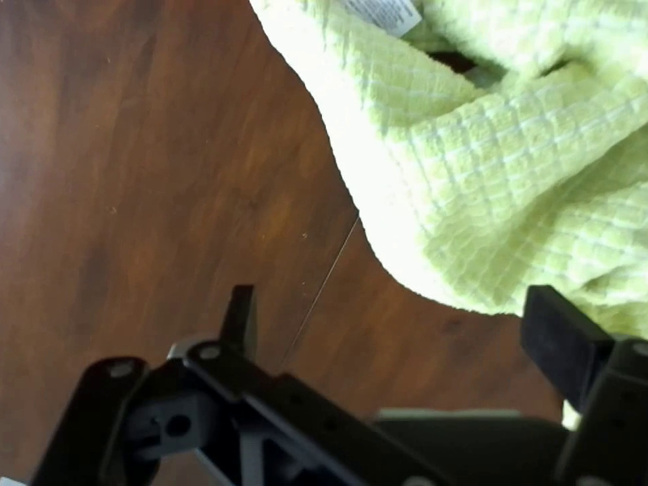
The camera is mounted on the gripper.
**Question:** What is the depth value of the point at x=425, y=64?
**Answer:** 22.1 centimeters

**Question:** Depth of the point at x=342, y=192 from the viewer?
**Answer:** 29.9 centimeters

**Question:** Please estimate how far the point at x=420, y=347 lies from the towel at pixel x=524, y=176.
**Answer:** 16.7 centimeters

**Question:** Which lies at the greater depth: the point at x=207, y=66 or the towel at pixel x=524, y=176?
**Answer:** the point at x=207, y=66

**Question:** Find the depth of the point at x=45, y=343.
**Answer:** 37.5 centimeters

